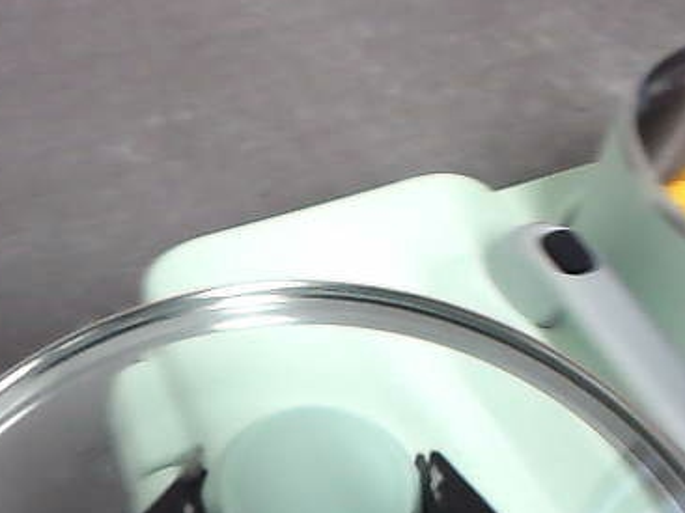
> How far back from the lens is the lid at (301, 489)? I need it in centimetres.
10.6 centimetres or so.
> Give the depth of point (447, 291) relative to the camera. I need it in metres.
Approximately 0.344 metres.
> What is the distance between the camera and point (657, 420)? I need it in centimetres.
28.0 centimetres.
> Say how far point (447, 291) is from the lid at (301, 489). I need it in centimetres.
I'd say 24.3 centimetres.
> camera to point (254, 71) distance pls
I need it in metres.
Estimated at 0.556 metres.
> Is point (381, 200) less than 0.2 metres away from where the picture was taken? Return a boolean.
false
